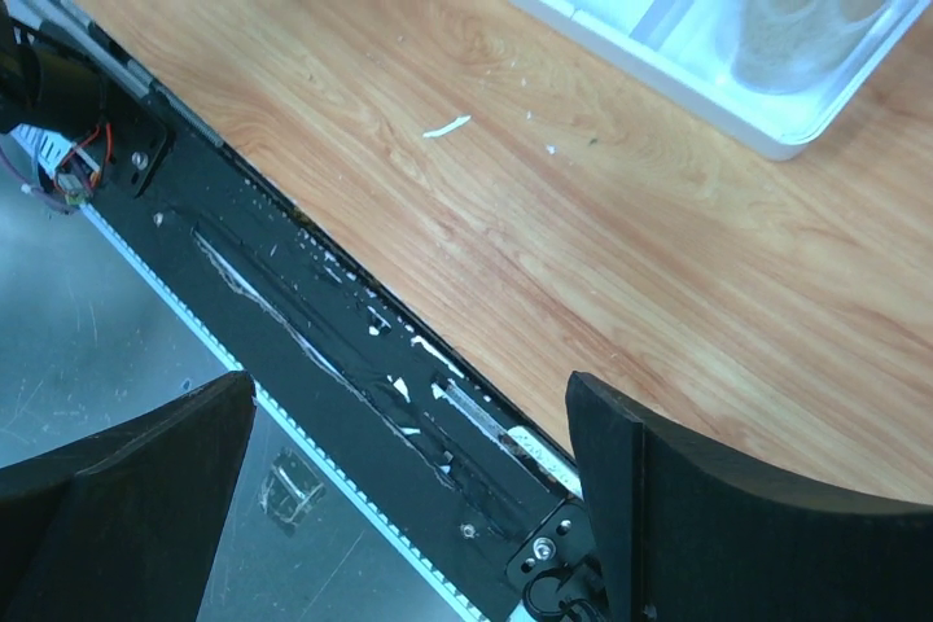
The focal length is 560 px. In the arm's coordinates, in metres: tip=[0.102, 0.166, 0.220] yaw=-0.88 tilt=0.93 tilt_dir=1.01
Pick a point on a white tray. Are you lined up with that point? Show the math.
White tray: pixel (666, 39)
Spot straight below the gripper: (553, 339)
Gap right in the image ≈ 0.064 m
Gap up in the image ≈ 0.170 m
Image right, in the arm's axes = (cos(yaw), sin(yaw)) = (cos(-0.88), sin(-0.88)) = (0.637, -0.771)
Image up, in the arm's axes = (-sin(yaw), cos(yaw)) = (0.771, 0.637)
Move = gap right × image right + gap up × image up = 0.064 × (0.637, -0.771) + 0.170 × (0.771, 0.637) = (0.172, 0.059) m
New position = tip + move = (0.102, 0.166) + (0.172, 0.059) = (0.274, 0.225) m
Distance to move = √(0.172² + 0.059²) = 0.182 m
Lined up (within 0.02 m)? 0.182 ≥ 0.02, so no
